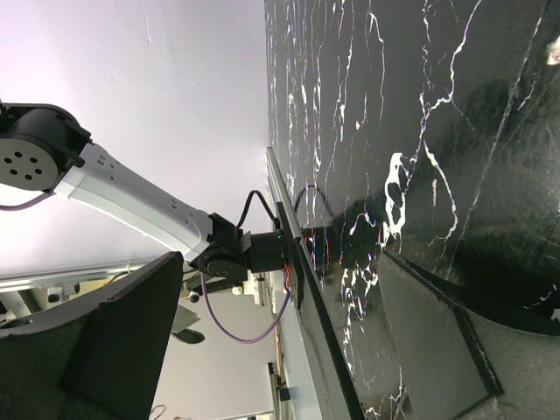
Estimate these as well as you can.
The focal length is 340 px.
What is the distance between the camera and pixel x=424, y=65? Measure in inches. Pixel x=424, y=65 sits about 5.3 inches away.
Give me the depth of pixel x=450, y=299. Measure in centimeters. 9.0 centimeters or so.
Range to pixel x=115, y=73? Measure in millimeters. Close to 648 millimeters.
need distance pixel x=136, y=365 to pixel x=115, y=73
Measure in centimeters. I get 68.8 centimeters.
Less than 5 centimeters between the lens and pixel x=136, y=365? No.
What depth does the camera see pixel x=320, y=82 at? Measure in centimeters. 28.8 centimeters, roughly.
